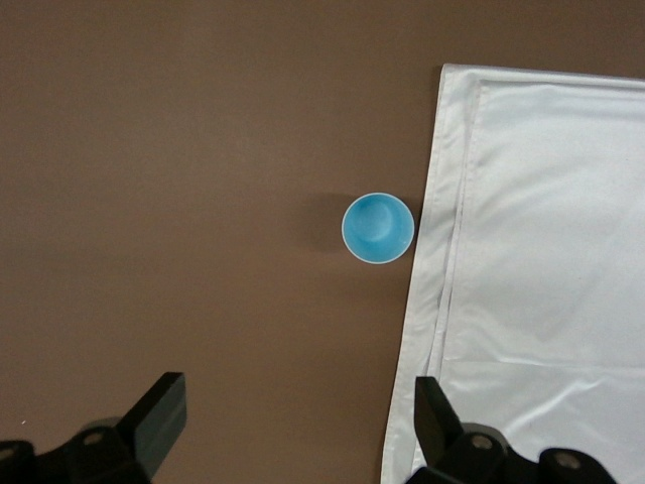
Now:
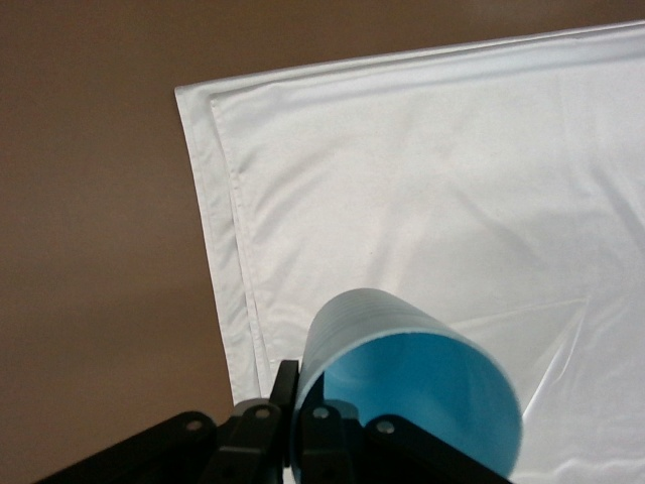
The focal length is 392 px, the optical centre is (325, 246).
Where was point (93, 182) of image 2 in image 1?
[327, 137]
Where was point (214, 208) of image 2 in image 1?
[439, 194]
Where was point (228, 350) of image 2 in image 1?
[406, 337]
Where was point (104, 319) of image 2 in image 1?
[294, 275]
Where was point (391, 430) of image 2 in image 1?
on the gripper
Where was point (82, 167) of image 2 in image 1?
[320, 120]
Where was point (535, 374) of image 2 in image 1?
out of view
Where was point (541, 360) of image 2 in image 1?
out of view
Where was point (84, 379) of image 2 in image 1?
[255, 329]
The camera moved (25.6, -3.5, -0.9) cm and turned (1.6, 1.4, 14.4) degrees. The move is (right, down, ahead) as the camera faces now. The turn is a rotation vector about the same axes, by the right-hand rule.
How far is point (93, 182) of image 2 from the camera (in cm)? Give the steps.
Same point in image 1: (327, 137)
Lens distortion: small
Corrected for the turn = (327, 137) rotated by (-1.6, -1.4, -14.4) degrees = (292, 153)
Shift in x = 292 - 93 = 199 px
Pixels from centre = 292 - 325 = -33 px
Depth = (focal length * move right - pixels from centre * move ahead) / shift = (392 * 25.6 - (-33) * (-0.9)) / 199 = (10035.2 - 29.7) / 199 = 10005.5 / 199 = 50.3 cm
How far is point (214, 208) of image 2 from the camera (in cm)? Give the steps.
Same point in image 1: (439, 194)
Lens distortion: small
Corrected for the turn = (439, 194) rotated by (-1.6, -1.4, -14.4) degrees = (413, 180)
Shift in x = 413 - 214 = 199 px
Pixels from centre = 413 - 325 = 88 px
Depth = (focal length * move right - pixels from centre * move ahead) / shift = (392 * 25.6 - 88 * (-0.9)) / 199 = (10035.2 - (-79.2)) / 199 = 10114.4 / 199 = 50.8 cm
